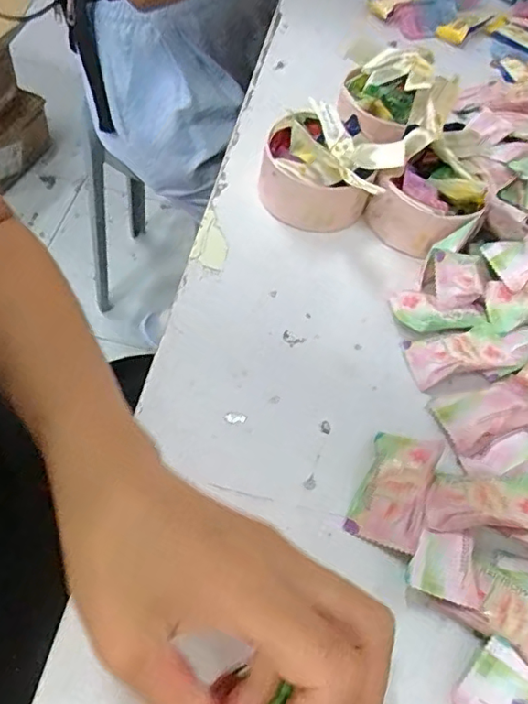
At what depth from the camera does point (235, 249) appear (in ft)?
1.300

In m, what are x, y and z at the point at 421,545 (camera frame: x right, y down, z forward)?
(0.080, 0.099, 0.282)

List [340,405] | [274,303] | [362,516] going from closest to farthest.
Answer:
1. [362,516]
2. [340,405]
3. [274,303]

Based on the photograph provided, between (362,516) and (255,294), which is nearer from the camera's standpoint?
(362,516)

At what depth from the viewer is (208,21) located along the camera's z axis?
0.741 meters

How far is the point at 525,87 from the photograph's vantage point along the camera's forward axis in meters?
0.527

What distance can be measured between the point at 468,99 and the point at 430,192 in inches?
8.36

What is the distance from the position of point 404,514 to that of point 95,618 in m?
0.166

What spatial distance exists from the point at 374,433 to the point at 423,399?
0.045 meters

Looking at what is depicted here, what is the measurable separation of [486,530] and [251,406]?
0.481 feet

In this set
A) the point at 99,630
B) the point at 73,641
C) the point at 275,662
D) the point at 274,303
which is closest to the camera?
the point at 275,662

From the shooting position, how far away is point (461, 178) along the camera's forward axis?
1.290 feet

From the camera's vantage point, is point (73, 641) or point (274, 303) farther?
point (274, 303)

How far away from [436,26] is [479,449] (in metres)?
0.504

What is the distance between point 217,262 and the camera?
15.19 inches

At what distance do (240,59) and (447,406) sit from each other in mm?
617

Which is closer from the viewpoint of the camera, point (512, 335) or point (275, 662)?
point (275, 662)

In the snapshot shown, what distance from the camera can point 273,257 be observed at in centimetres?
40.2

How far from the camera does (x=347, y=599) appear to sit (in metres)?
0.182

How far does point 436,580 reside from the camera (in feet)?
0.900

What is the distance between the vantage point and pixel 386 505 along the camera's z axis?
0.294 metres

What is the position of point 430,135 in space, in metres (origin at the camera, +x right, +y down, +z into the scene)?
(0.111, -0.144, 0.382)

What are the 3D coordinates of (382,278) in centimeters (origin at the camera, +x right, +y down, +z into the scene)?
(8.3, -5.1, 39.8)
